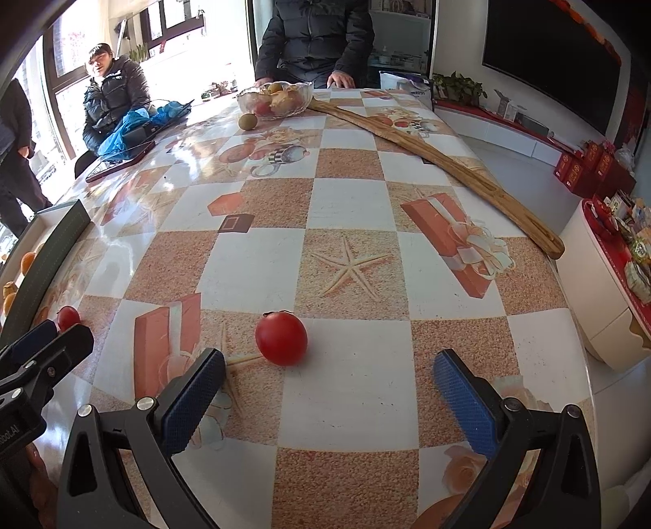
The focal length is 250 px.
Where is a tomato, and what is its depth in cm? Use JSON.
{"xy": [281, 335], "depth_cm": 10.2}
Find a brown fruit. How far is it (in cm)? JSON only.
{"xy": [247, 122], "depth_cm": 28.5}
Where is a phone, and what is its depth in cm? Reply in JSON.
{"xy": [134, 156], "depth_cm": 30.4}
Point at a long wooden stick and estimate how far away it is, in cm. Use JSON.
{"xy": [532, 224], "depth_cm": 15.0}
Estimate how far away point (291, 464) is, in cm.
8.4
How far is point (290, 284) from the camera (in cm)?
14.0
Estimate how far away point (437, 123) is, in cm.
30.1
